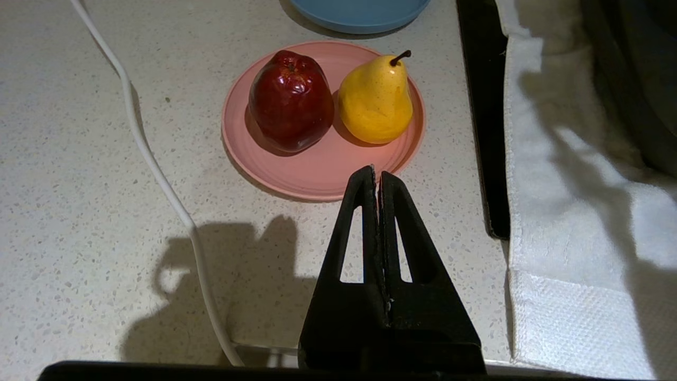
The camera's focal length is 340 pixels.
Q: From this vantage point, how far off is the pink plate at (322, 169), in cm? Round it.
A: 33cm
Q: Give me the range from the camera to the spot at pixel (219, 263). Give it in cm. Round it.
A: 28cm
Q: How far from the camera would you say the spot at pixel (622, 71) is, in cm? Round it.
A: 34cm
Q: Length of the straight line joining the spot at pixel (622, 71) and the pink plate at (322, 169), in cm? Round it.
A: 31cm
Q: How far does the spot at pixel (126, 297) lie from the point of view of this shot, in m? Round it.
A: 0.27m
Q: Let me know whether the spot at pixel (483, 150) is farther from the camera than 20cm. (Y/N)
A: Y
